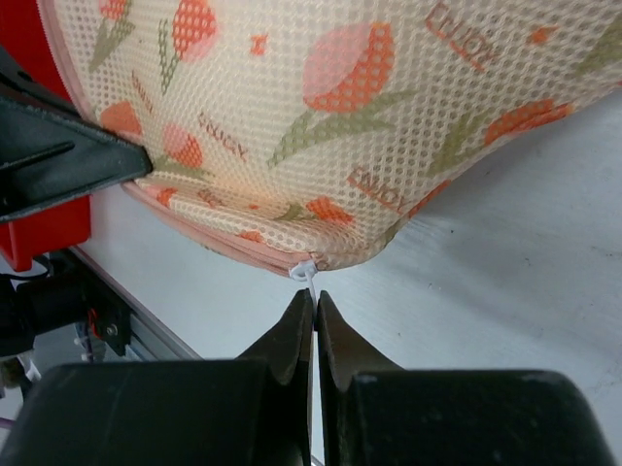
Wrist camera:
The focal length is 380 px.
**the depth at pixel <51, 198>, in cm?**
Roughly 19.2 cm from the viewpoint.

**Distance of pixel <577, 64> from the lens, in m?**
Pixel <577, 64> sits about 0.106 m away.

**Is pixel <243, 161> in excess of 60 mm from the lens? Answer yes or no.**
Yes.

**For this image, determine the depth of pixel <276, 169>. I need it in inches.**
5.5 in.

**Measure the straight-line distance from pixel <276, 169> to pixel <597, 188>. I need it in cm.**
~12.1 cm

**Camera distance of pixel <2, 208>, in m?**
Its depth is about 0.188 m.

